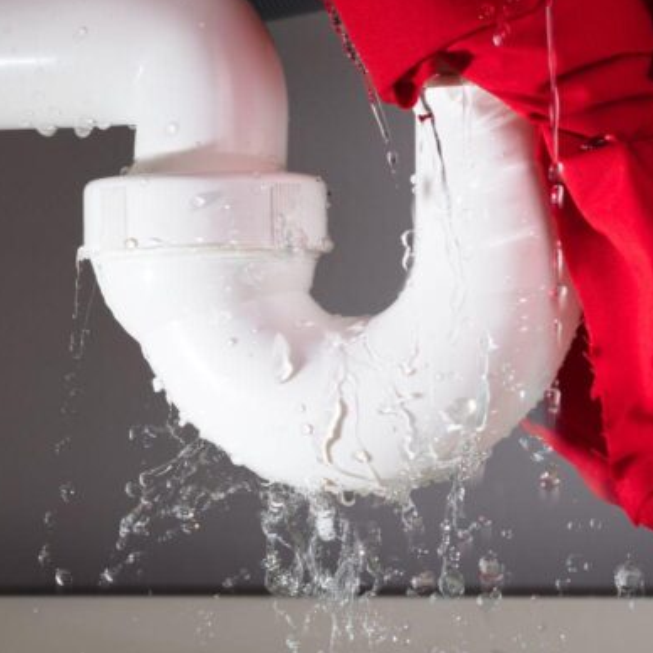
> Determine the distance from the surface at <546, 32> to the red fabric knot at <623, 32>. Don't use digits.
Twenty millimetres
> Looking at this photo, what's the depth of the surface at <642, 366>? Don't use digits.
Five hundred fifty-two millimetres
> What depth does the camera see the pipe elbow at <323, 359> at? Don't use digits.
Six hundred eleven millimetres
> How far from the camera would you say the red fabric knot is? Don't use digits.
Five hundred thirty-six millimetres
> the depth at the surface at <546, 32>? Don't use digits.
Five hundred thirty-two millimetres
